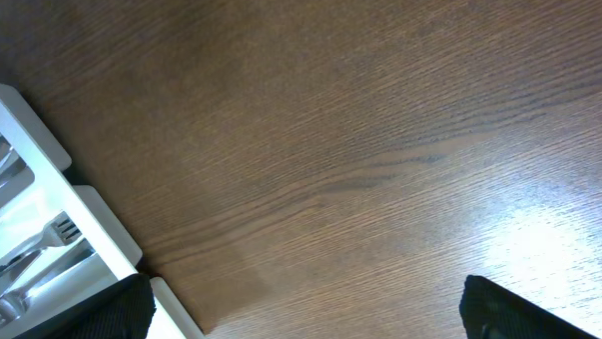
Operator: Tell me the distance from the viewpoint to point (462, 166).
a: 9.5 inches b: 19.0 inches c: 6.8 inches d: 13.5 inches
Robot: a
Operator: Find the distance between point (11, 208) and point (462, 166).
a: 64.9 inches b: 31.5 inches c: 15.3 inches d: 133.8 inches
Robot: c
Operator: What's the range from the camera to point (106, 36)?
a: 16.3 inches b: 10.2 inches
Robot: b
